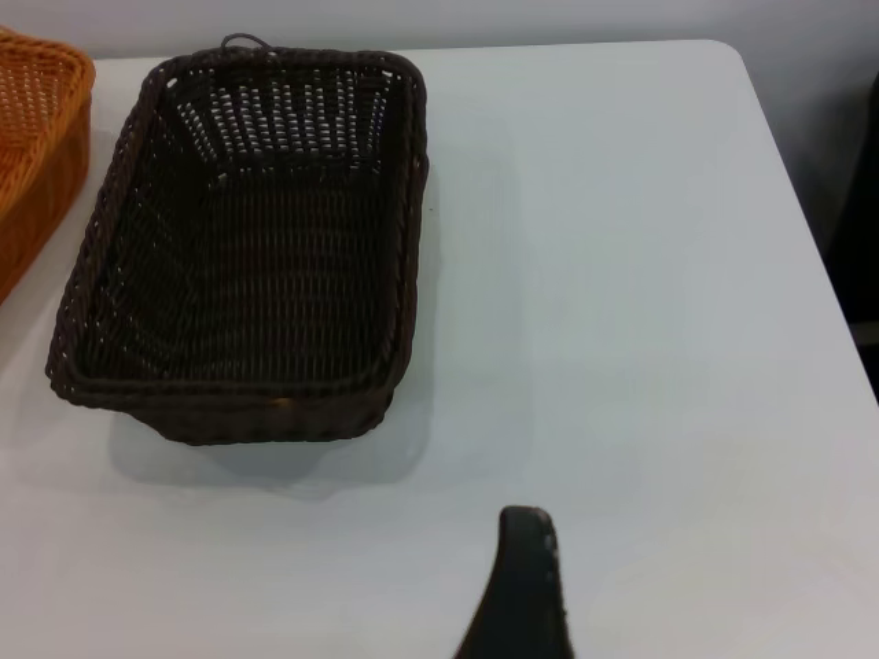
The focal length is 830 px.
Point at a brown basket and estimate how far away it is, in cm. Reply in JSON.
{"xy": [239, 301], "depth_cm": 54.6}
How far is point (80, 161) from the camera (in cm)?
59.7
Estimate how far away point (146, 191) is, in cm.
53.0
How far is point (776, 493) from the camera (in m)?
0.454
